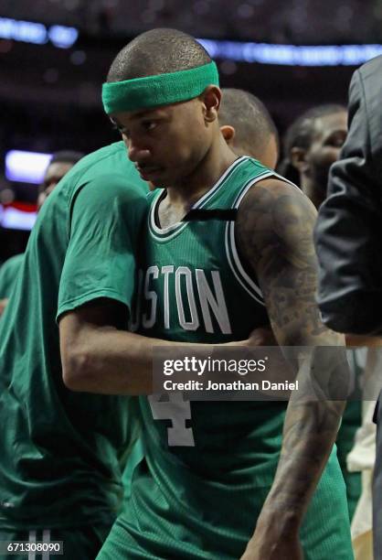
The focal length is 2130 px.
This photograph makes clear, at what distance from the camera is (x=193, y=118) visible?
5105 mm

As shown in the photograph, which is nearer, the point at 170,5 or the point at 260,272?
the point at 260,272

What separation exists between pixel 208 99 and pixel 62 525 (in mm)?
1333

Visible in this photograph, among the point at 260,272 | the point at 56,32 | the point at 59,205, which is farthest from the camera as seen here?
the point at 56,32

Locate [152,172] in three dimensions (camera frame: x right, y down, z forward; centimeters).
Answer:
(-9, -25, 501)

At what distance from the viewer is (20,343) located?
235 inches

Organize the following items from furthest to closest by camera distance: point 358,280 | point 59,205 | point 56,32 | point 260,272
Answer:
1. point 56,32
2. point 59,205
3. point 260,272
4. point 358,280

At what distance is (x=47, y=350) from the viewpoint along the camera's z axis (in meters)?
5.77

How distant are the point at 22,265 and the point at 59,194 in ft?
1.16

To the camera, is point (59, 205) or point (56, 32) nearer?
point (59, 205)

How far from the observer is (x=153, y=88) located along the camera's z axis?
498 centimetres

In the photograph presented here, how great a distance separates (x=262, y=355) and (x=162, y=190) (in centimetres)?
86

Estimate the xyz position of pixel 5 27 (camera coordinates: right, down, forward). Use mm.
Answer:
(-2979, -4033, 34062)

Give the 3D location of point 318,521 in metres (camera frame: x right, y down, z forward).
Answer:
(0.29, 0.54, 4.79)

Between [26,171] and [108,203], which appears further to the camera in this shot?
[26,171]

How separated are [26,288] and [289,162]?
406 cm

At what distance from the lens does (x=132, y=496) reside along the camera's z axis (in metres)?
5.24

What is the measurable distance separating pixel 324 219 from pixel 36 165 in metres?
32.2

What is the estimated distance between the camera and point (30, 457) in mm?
5816

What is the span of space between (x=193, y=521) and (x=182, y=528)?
0.04 metres

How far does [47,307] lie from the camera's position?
19.0ft

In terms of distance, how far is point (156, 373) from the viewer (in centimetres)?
481

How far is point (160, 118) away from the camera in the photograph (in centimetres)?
500
